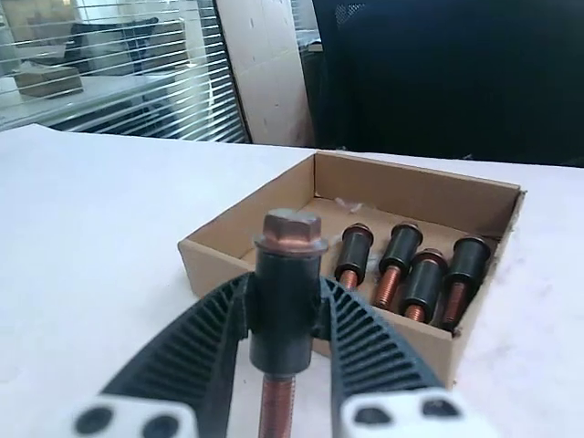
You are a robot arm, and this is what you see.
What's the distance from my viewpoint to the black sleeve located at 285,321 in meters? 0.120 meters
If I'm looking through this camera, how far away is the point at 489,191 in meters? 0.274 meters
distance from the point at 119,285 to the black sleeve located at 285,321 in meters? 0.190 meters
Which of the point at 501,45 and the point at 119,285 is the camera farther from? the point at 501,45
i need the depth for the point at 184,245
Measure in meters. 0.236 meters
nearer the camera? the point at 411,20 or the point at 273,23 the point at 411,20
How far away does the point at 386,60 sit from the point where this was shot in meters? 0.580 meters
